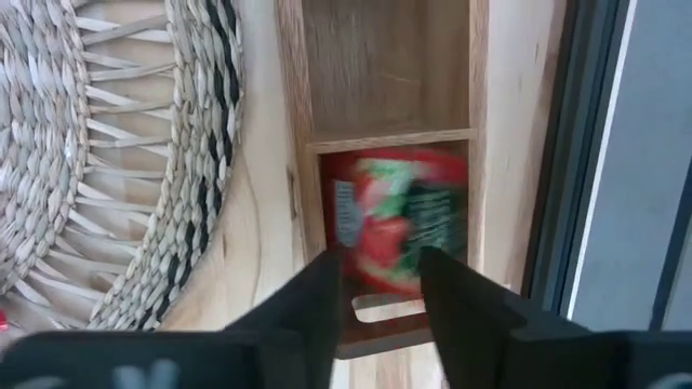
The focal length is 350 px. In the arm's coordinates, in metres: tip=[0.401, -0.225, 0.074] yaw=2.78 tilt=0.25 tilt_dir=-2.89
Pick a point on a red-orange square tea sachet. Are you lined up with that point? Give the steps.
Red-orange square tea sachet: pixel (400, 220)
Spot straight below the gripper: (381, 255)
Error right in the image: about 0.006 m
Error up in the image: about 0.011 m
Image right, in the arm's axes = (cos(yaw), sin(yaw)) = (cos(2.78), sin(2.78)) = (-0.935, 0.354)
Image up, in the arm's axes = (-sin(yaw), cos(yaw)) = (-0.354, -0.935)
Move = error right * image right + error up * image up = 0.006 * (-0.935, 0.354) + 0.011 * (-0.354, -0.935) = (-0.010, -0.008) m
New position = tip + move = (0.401, -0.225) + (-0.010, -0.008) = (0.391, -0.233) m
Distance to move = sqrt((-0.010)^2 + (-0.008)^2) = 0.013 m
Lined up (within 0.02 m)? 0.013 < 0.02, so yes
